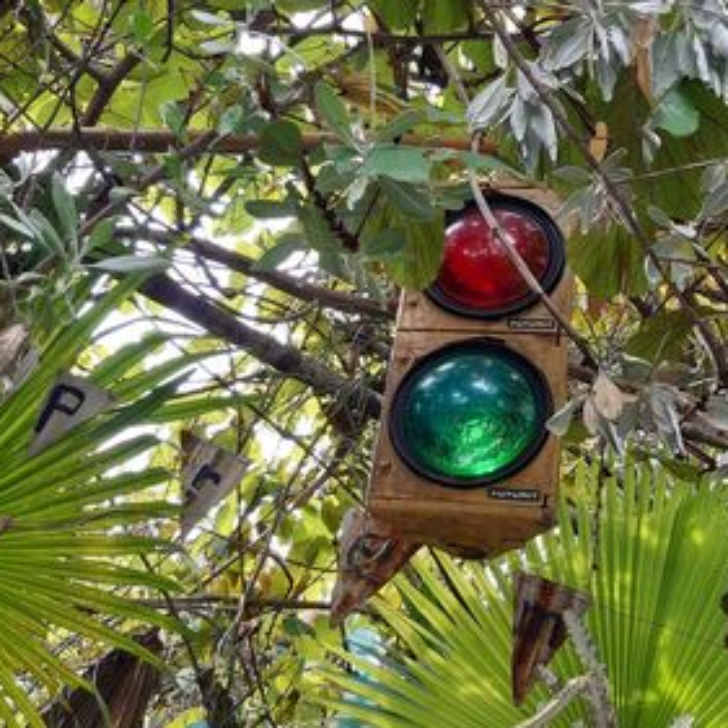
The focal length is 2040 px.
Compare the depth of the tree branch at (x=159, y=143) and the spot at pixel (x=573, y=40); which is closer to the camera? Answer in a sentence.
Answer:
Between the tree branch at (x=159, y=143) and the spot at pixel (x=573, y=40), the one closer to the camera is the spot at pixel (x=573, y=40).
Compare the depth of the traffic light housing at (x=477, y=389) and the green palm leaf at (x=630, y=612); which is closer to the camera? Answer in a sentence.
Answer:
Between the traffic light housing at (x=477, y=389) and the green palm leaf at (x=630, y=612), the one closer to the camera is the traffic light housing.
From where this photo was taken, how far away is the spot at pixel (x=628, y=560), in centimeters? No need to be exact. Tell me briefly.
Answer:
The spot at pixel (x=628, y=560) sits 337 centimeters from the camera.
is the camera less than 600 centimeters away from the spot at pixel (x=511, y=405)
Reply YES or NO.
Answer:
YES.
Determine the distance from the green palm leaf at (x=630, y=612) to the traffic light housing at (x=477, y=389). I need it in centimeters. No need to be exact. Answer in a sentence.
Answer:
The actual distance between the green palm leaf at (x=630, y=612) and the traffic light housing at (x=477, y=389) is close to 81 centimeters.
